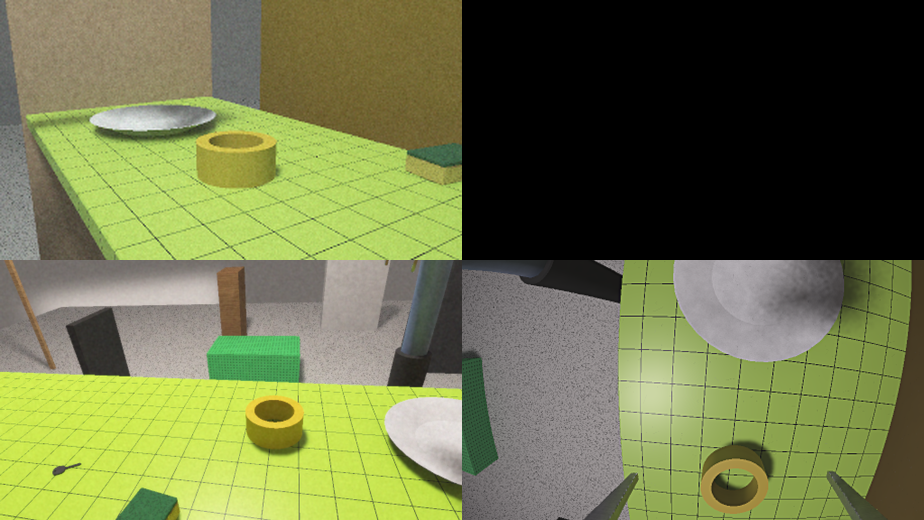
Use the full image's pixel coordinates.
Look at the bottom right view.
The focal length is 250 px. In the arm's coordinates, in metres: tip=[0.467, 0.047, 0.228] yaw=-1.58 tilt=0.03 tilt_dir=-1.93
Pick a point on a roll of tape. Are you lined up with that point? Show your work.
Roll of tape: pixel (739, 496)
Spot straight below the gripper: (722, 373)
Gap right in the image ≈ 0.029 m
Gap up in the image ≈ -0.213 m
Image right, in the arm's axes = (cos(yaw), sin(yaw)) = (cos(-1.58), sin(-1.58)) = (-0.009, -1.000)
Image up, in the arm's axes = (-sin(yaw), cos(yaw)) = (1.000, -0.009)
Move = gap right × image right + gap up × image up = 0.029 × (-0.009, -1.000) + (-0.213) × (1.000, -0.009) = (-0.213, -0.027) m
New position = tip + move = (0.467, 0.047) + (-0.213, -0.027) = (0.254, 0.020) m
Length of the move = √((-0.213)² + (-0.027)²) = 0.215 m
Lined up (within 0.02 m)? 0.215 ≥ 0.02, so no
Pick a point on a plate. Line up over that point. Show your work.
Plate: pixel (758, 285)
Spot straight below the gripper: (722, 373)
Gap right in the image ≈ 0.055 m
Gap up in the image ≈ 0.137 m
Image right, in the arm's axes = (cos(yaw), sin(yaw)) = (cos(-1.58), sin(-1.58)) = (-0.009, -1.000)
Image up, in the arm's axes = (-sin(yaw), cos(yaw)) = (1.000, -0.009)
Move = gap right × image right + gap up × image up = 0.055 × (-0.009, -1.000) + 0.137 × (1.000, -0.009) = (0.137, -0.056) m
New position = tip + move = (0.467, 0.047) + (0.137, -0.056) = (0.604, -0.009) m
Length of the move = √(0.137² + (-0.056)²) = 0.148 m
Lined up before moving (within 0.02 m)? 0.148 ≥ 0.02, so no
